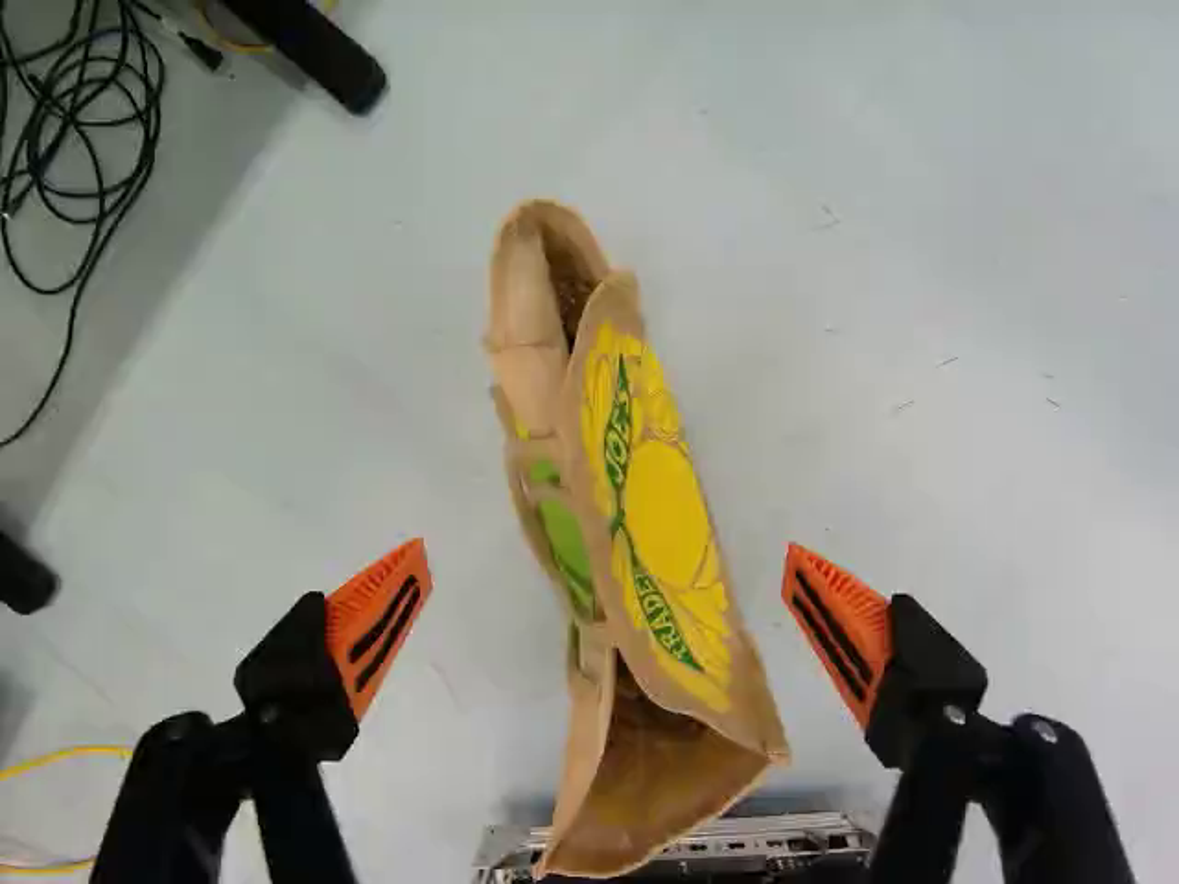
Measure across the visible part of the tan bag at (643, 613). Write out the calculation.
Physical span ≈ 42.2 cm
Edge pixels: (613, 273), (664, 842)
Span in the image = √((664 − 613)² + (842 − 273)²) = 571 px
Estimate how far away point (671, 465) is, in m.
0.49
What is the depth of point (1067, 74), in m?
0.54
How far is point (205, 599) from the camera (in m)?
0.64
